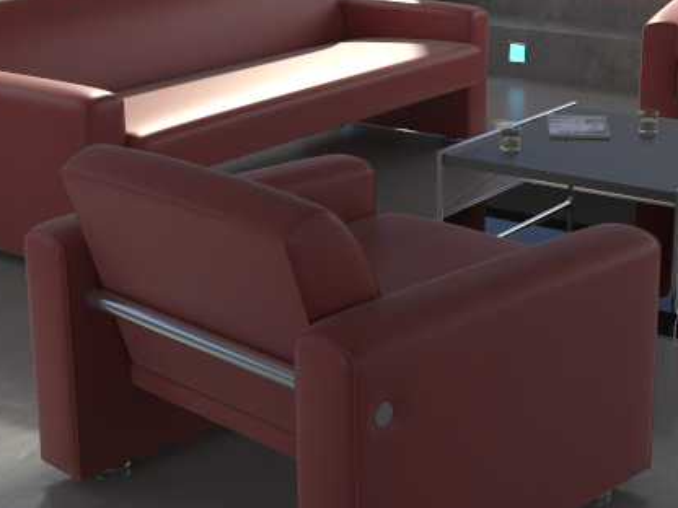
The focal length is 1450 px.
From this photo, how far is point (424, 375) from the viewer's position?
2891 millimetres

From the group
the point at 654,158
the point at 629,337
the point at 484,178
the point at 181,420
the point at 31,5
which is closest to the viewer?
the point at 629,337

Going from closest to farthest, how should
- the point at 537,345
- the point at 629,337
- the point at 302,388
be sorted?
the point at 302,388, the point at 537,345, the point at 629,337

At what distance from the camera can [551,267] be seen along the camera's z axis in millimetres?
3170

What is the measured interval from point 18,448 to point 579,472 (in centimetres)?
150

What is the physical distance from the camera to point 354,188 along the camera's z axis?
13.3 ft

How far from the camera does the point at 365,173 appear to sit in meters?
4.08

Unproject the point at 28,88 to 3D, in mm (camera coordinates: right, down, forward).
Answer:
(-1069, -575, 5104)

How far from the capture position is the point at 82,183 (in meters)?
3.32

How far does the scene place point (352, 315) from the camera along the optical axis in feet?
9.48

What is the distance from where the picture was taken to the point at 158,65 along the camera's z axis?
619 cm

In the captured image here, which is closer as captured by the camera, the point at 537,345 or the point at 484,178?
the point at 537,345

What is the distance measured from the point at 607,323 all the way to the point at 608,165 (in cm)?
175

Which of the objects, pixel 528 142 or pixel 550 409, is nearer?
pixel 550 409

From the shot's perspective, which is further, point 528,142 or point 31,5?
point 31,5

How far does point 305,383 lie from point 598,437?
2.83 ft

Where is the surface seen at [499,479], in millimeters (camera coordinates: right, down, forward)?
(349, 489, 3138)

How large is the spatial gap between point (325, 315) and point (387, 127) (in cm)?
450

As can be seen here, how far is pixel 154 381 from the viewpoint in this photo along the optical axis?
3596mm

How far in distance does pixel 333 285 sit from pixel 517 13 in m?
6.26

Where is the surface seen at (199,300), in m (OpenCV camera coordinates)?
(-0.30, 0.10, 3.22)

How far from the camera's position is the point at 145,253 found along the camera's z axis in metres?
3.29

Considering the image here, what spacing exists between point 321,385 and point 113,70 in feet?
11.3
